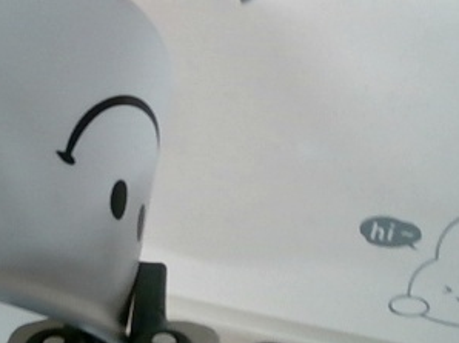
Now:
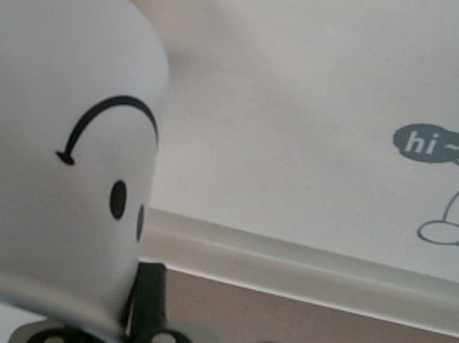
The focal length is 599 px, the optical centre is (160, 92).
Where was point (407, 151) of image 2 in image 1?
[372, 238]
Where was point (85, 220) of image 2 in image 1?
moved
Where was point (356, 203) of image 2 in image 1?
[337, 283]
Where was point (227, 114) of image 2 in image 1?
[229, 215]
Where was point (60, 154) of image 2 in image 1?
moved
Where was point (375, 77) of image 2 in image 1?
[340, 182]
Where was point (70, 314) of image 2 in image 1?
on the gripper
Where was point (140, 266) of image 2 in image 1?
on the gripper
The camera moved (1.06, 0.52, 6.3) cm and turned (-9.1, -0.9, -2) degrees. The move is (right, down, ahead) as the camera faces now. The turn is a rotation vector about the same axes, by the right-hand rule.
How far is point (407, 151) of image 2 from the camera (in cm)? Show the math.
Same point in image 1: (372, 238)
Lens distortion: small
Without the rotation = (372, 238) rotated by (9.1, 0.9, 2) degrees = (373, 148)
Shift in x = 373 − 407 = -34 px
Pixels from centre = 373 − 160 = 213 px
Depth = (focal length × move right − pixels from centre × move ahead) / shift = (599 × 1.06 − 213 × 6.3) / (-34) = (634.94 − 1341.9) / (-34) = -706.96 / (-34) = 20.8 cm
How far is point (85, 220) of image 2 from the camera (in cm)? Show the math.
Same point in image 1: it moved, so can't triangulate
Depth by eye ≈ 12.6 cm
